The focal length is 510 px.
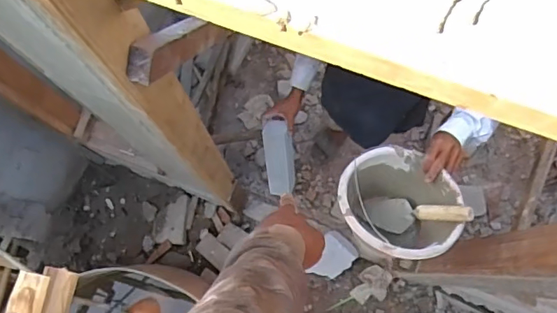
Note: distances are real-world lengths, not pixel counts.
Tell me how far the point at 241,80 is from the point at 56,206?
1.179 m

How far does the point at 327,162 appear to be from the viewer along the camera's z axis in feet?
8.642

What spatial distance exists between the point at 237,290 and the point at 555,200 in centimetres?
261.1

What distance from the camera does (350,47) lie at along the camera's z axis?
40.8 centimetres

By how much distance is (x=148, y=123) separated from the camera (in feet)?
3.398

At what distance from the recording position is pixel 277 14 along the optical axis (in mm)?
402

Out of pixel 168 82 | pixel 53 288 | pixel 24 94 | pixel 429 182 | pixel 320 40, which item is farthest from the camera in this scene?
pixel 24 94

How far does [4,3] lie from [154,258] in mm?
2222

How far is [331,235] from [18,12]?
6.632 ft

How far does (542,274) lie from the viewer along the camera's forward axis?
1.013 metres

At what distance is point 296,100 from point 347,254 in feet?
3.563

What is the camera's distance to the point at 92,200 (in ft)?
9.211

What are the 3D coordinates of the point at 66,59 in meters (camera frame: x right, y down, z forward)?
(-0.315, -0.144, 0.764)

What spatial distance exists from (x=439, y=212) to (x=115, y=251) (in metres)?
2.051

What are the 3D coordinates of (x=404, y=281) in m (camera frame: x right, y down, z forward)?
(0.630, 0.626, 2.577)

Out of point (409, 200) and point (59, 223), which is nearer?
point (409, 200)

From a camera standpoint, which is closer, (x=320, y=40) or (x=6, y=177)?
(x=320, y=40)

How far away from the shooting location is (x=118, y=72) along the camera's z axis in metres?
0.775

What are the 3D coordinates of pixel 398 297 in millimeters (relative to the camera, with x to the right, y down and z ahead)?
(602, 711, 2580)

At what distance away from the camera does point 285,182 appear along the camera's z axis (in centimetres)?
182.5

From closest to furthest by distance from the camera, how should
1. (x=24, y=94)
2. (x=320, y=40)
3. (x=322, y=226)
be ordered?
1. (x=320, y=40)
2. (x=24, y=94)
3. (x=322, y=226)

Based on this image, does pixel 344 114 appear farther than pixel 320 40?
Yes

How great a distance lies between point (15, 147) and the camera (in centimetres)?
216.0
